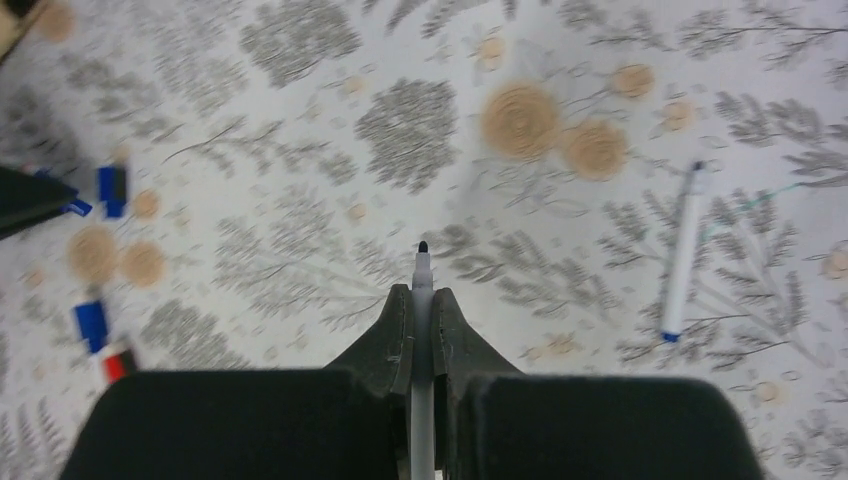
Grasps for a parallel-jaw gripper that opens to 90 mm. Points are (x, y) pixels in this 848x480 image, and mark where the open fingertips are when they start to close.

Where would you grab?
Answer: [[96, 145], [142, 238]]

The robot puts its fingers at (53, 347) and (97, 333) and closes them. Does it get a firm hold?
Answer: No

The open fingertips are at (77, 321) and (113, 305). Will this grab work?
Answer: Yes

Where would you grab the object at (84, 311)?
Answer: [[75, 332], [121, 319]]

